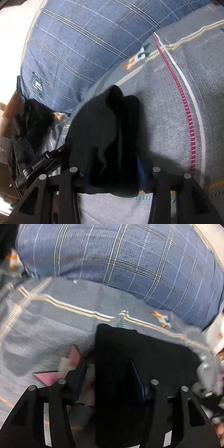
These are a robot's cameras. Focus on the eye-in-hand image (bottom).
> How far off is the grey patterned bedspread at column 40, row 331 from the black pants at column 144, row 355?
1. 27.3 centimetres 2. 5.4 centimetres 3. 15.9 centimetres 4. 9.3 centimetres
3
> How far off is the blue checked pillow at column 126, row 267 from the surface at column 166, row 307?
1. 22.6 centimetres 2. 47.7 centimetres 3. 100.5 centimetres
1
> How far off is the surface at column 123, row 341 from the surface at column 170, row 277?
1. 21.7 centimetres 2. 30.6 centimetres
2
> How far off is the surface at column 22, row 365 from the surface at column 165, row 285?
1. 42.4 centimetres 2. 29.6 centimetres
1
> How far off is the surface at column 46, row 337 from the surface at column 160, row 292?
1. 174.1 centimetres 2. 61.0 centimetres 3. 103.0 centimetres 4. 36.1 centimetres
4
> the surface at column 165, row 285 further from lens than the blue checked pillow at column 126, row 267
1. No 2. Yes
2
